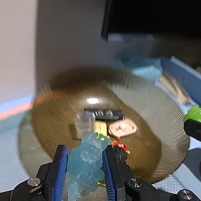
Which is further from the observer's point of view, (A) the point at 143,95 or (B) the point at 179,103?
(B) the point at 179,103

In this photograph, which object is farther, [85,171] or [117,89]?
[117,89]

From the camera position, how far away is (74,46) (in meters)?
0.377

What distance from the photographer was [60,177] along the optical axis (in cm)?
8.2

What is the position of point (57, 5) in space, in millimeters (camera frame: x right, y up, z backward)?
(-80, 189, -290)

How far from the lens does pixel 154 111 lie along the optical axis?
1.149 feet

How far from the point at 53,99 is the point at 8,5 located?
0.197 metres

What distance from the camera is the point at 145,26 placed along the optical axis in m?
0.322

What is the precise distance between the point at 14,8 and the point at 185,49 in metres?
0.832

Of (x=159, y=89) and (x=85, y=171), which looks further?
(x=159, y=89)

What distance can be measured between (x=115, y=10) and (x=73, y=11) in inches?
4.30

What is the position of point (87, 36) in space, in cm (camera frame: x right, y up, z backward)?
(-2.7, 15.3, -38.3)

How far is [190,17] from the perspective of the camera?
0.416m

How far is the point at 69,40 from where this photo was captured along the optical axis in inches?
14.13

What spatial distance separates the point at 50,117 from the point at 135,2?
0.258m

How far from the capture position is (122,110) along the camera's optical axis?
370 millimetres

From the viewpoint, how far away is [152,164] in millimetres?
261
